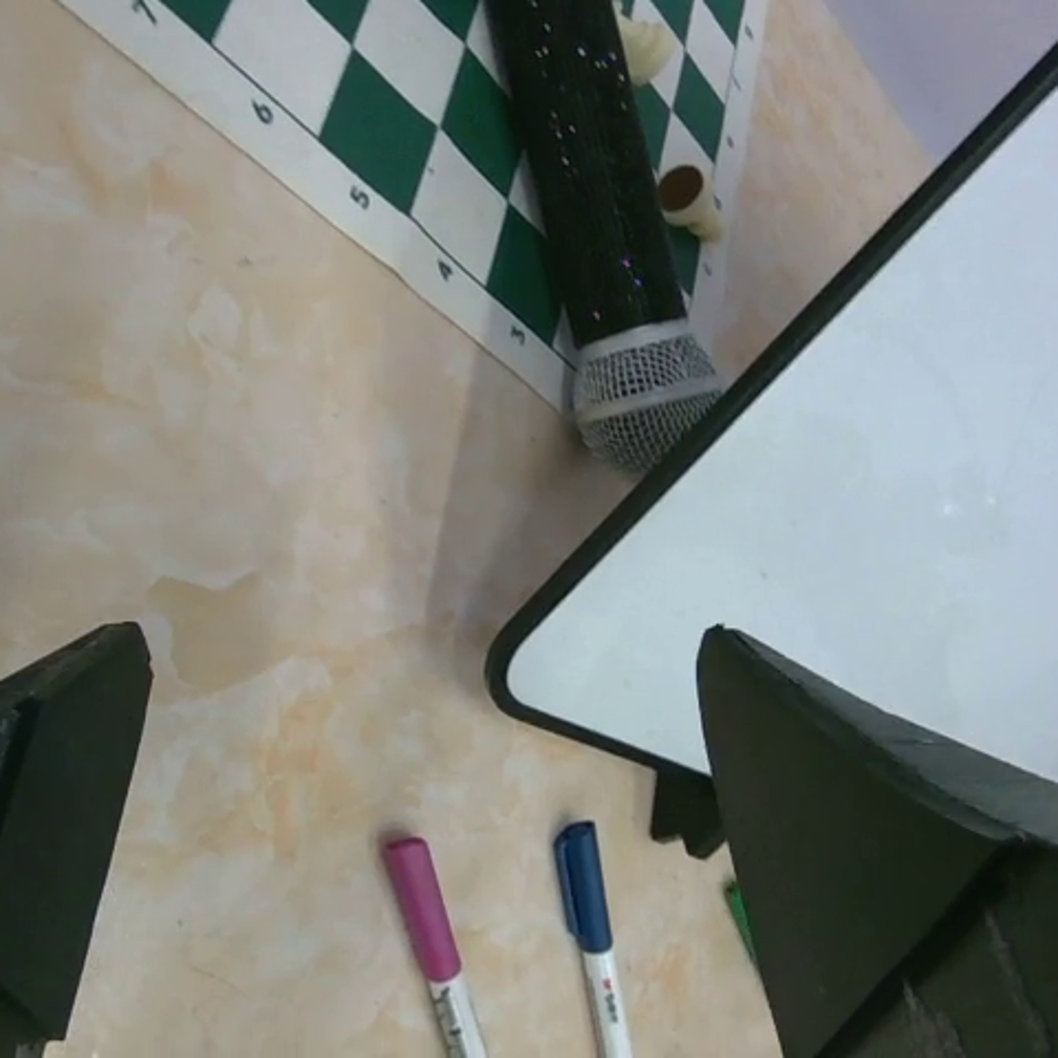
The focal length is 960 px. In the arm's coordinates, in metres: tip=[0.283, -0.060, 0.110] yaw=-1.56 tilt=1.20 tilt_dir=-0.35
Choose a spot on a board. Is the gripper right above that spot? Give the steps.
Board: at (349, 87)
Spot straight below the gripper: (125, 669)
Offset right in the picture ≈ 0.054 m
Offset up in the picture ≈ 0.172 m
Picture right, in the arm's axes = (cos(yaw), sin(yaw)) = (cos(-1.56), sin(-1.56)) = (0.011, -1.000)
Picture up, in the arm's axes = (-sin(yaw), cos(yaw)) = (1.000, 0.011)
Move = offset right × picture right + offset up × picture up = 0.054 × (0.011, -1.000) + 0.172 × (1.000, 0.011) = (0.173, -0.052) m
New position = tip + move = (0.283, -0.060) + (0.173, -0.052) = (0.456, -0.112) m
Length of the move = √(0.173² + (-0.052)²) = 0.181 m
Lined up (within 0.02 m)? 0.181 ≥ 0.02, so no
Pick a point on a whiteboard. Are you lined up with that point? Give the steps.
Whiteboard: at (999, 508)
Spot straight below the gripper: (125, 669)
Offset right in the picture ≈ 0.224 m
Offset up in the picture ≈ 0.054 m
Picture right, in the arm's axes = (cos(yaw), sin(yaw)) = (cos(-1.56), sin(-1.56)) = (0.011, -1.000)
Picture up, in the arm's axes = (-sin(yaw), cos(yaw)) = (1.000, 0.011)
Move = offset right × picture right + offset up × picture up = 0.224 × (0.011, -1.000) + 0.054 × (1.000, 0.011) = (0.056, -0.223) m
New position = tip + move = (0.283, -0.060) + (0.056, -0.223) = (0.339, -0.283) m
Length of the move = √(0.056² + (-0.223)²) = 0.230 m
Lined up (within 0.02 m)? 0.230 ≥ 0.02, so no
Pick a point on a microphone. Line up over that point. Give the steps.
Microphone: at (649, 384)
Spot straight below the gripper: (125, 669)
Offset right in the picture ≈ 0.150 m
Offset up in the picture ≈ 0.094 m
Picture right, in the arm's axes = (cos(yaw), sin(yaw)) = (cos(-1.56), sin(-1.56)) = (0.011, -1.000)
Picture up, in the arm's axes = (-sin(yaw), cos(yaw)) = (1.000, 0.011)
Move = offset right × picture right + offset up × picture up = 0.150 × (0.011, -1.000) + 0.094 × (1.000, 0.011) = (0.096, -0.149) m
New position = tip + move = (0.283, -0.060) + (0.096, -0.149) = (0.379, -0.209) m
Length of the move = √(0.096² + (-0.149)²) = 0.177 m
Lined up before the move (within 0.02 m)? 0.177 ≥ 0.02, so no
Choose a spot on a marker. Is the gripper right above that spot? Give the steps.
Marker: at (408, 854)
Spot straight below the gripper: (125, 669)
Offset right in the picture ≈ 0.081 m
Offset up in the picture ≈ -0.047 m
Picture right, in the arm's axes = (cos(yaw), sin(yaw)) = (cos(-1.56), sin(-1.56)) = (0.011, -1.000)
Picture up, in the arm's axes = (-sin(yaw), cos(yaw)) = (1.000, 0.011)
Move = offset right × picture right + offset up × picture up = 0.081 × (0.011, -1.000) + (-0.047) × (1.000, 0.011) = (-0.046, -0.082) m
New position = tip + move = (0.283, -0.060) + (-0.046, -0.082) = (0.237, -0.142) m
Length of the move = √((-0.046)² + (-0.082)²) = 0.094 m
Lined up (within 0.02 m)? 0.094 ≥ 0.02, so no
